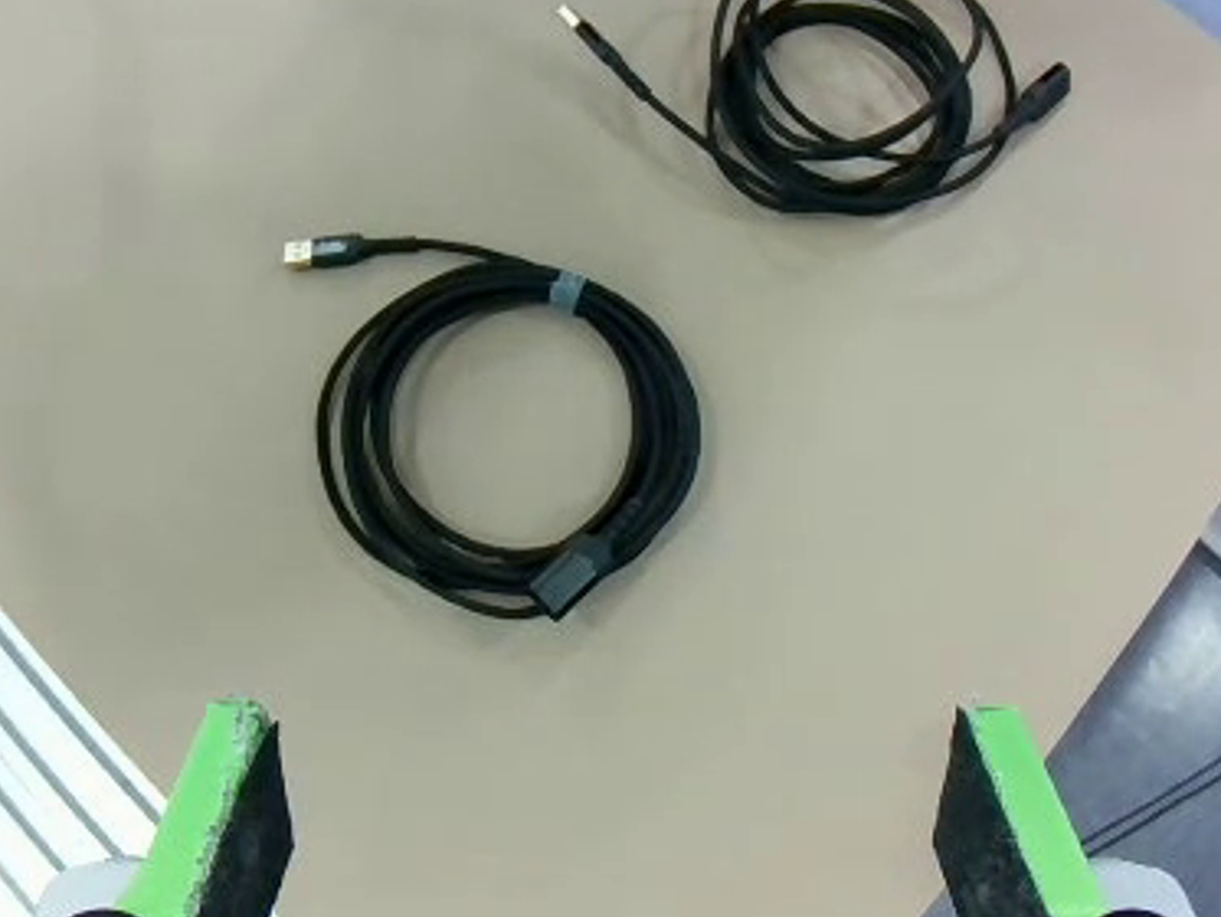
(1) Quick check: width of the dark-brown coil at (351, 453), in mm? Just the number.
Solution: 155
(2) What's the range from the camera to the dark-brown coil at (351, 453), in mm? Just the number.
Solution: 463
